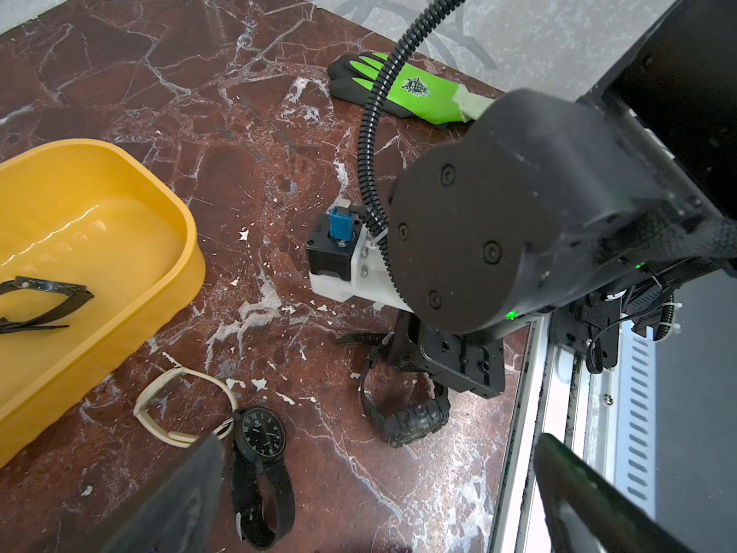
From the hand's current position, the chunky black watch at (412,420) is to the right.
The distance separating the round black watch at (264,434) from the fingertips is 17.6 centimetres.
For the fingers to line up with the yellow storage box at (186,282), the hand should shift 15.6 centimetres to the left.
